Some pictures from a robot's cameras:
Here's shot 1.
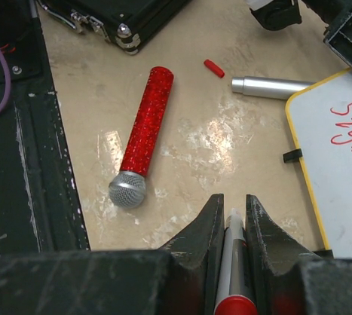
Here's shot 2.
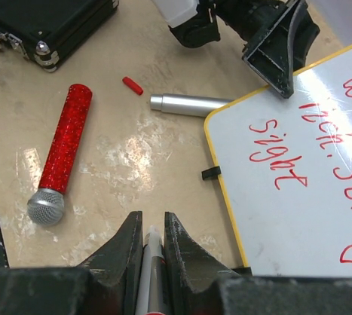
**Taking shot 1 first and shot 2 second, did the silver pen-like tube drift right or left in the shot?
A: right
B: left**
B: left

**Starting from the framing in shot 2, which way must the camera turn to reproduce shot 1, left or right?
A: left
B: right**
A: left

